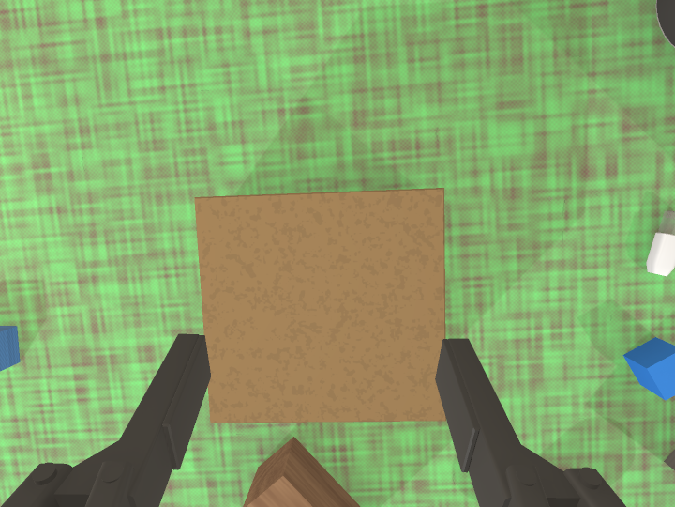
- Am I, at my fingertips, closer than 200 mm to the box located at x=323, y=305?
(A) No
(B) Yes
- B
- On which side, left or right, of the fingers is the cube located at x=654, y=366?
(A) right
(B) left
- A
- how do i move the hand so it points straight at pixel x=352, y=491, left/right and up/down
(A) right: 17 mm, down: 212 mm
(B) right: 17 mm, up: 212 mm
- A
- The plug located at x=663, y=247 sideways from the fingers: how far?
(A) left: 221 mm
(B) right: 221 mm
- B
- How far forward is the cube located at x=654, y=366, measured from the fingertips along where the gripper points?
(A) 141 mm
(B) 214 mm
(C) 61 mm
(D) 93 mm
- D
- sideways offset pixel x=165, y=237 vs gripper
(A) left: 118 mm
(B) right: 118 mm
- A
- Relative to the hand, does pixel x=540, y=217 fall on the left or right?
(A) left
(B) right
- B
